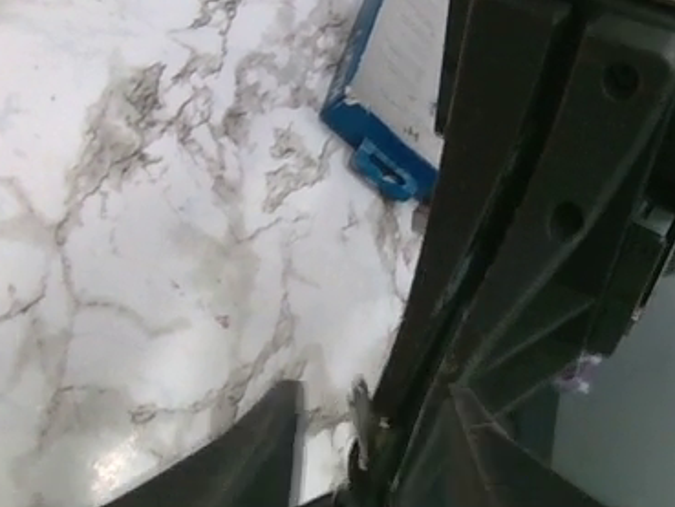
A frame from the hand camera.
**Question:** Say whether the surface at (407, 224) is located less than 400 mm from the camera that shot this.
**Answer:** no

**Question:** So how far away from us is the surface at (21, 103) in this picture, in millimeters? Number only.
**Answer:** 358

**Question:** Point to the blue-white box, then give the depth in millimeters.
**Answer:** (394, 64), 522 mm

